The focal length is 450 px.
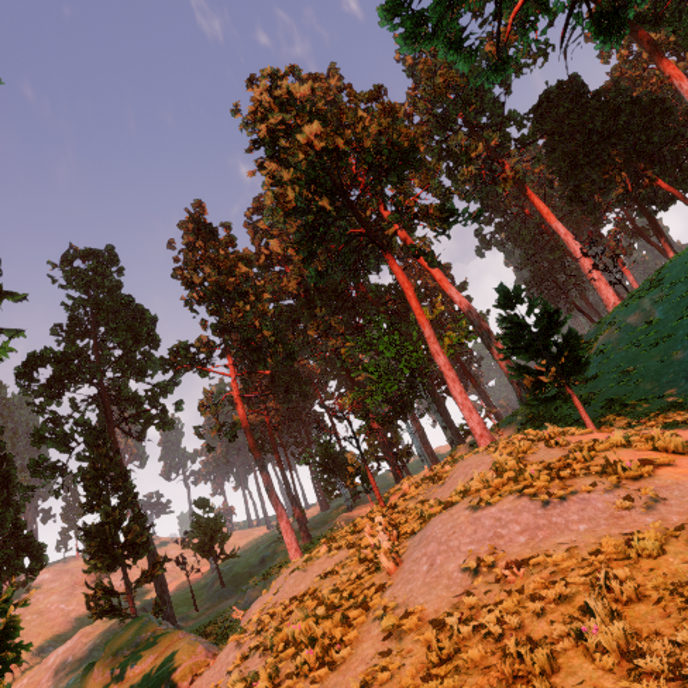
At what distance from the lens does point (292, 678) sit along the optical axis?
25.9 feet

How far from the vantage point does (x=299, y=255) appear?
2512cm

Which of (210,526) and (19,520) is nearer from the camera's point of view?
(19,520)

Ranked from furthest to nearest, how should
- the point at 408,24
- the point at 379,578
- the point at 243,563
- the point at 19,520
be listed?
1. the point at 243,563
2. the point at 19,520
3. the point at 408,24
4. the point at 379,578

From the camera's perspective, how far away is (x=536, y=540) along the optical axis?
300 inches

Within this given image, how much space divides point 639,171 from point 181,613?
194ft

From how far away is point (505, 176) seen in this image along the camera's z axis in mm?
41947

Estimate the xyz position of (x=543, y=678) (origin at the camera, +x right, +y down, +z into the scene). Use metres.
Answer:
(2.03, 3.46, 4.81)

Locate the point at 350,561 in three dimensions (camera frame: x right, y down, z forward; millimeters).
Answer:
(122, 6254, 12930)

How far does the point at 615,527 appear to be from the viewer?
7191mm

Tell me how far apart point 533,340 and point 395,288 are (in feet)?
86.7

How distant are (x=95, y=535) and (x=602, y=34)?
33.0 m

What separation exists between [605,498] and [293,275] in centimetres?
3717

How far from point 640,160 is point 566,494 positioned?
46.4m

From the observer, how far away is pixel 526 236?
63349mm

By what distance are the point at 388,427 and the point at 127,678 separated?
4311 centimetres

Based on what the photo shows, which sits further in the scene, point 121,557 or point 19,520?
point 19,520

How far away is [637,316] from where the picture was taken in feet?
76.8

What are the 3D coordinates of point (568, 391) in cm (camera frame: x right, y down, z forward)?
(779, 166, 1652)

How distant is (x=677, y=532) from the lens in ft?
21.6

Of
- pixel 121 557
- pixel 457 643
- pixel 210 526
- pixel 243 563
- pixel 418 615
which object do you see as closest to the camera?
pixel 457 643

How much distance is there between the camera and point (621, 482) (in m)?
8.27

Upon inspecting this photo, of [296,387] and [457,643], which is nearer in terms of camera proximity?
[457,643]
